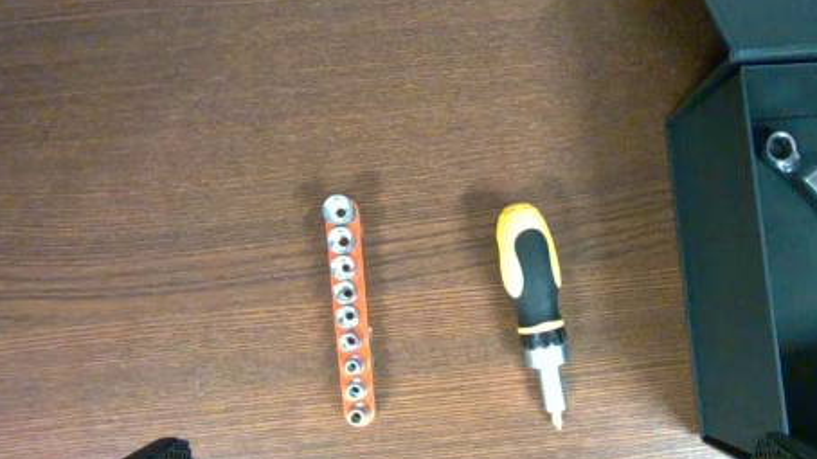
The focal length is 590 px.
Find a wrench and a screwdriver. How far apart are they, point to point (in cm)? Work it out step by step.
Wrench: pixel (781, 150), depth ≈ 33.2 cm
Screwdriver: pixel (529, 260), depth ≈ 29.4 cm
Offset in the image plane ≈ 16.0 cm
Depth offset = 33.2 - 29.4 = 3.8 cm
Straight-line distance = √(offset in the image plane² + depth offset²) = √(16.0² + 3.8²) = 16.4 cm
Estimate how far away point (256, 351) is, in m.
0.315
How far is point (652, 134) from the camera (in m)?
0.335
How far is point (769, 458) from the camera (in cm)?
9.0
